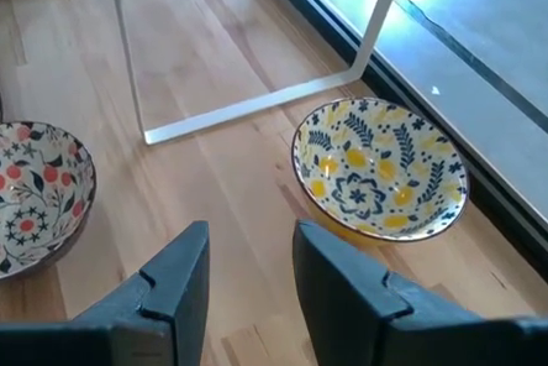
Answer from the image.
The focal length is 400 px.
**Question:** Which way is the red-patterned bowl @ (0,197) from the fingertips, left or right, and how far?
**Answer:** 0.170 meters left

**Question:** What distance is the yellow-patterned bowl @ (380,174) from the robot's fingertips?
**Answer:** 0.242 meters

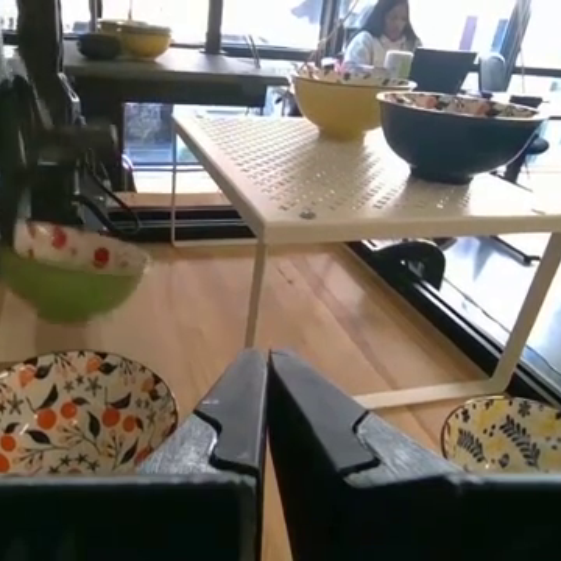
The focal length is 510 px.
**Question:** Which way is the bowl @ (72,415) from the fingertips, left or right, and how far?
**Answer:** 0.107 meters left

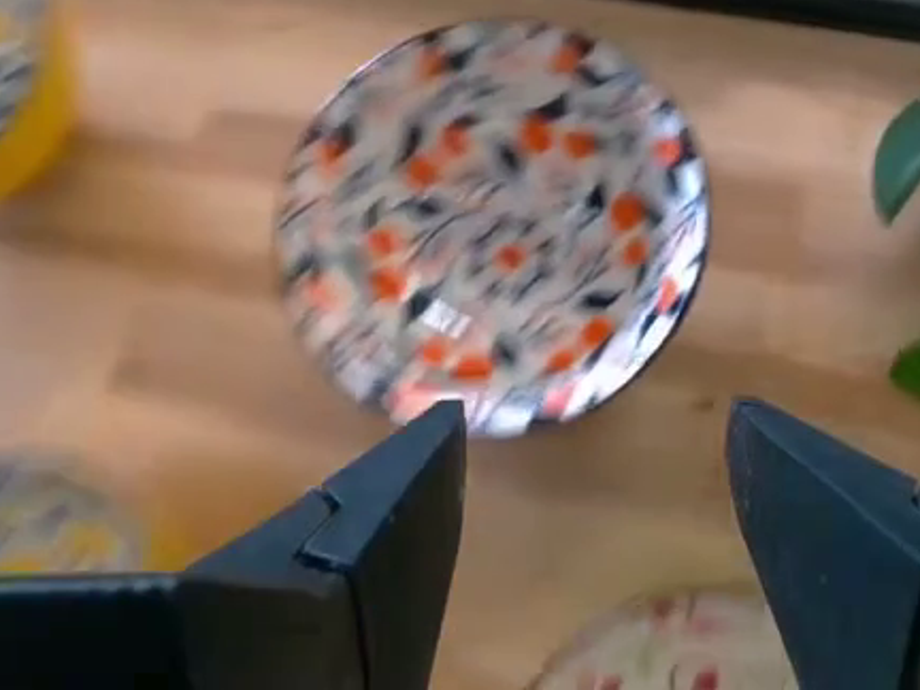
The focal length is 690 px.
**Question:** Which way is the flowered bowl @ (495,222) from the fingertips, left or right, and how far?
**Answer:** 0.024 meters left

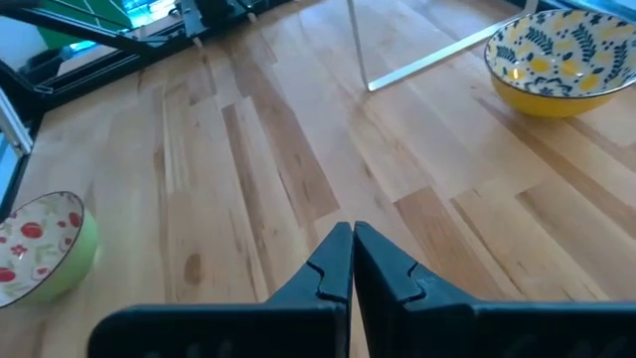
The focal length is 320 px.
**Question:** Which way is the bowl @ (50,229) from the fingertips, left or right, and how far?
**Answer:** 0.316 meters left

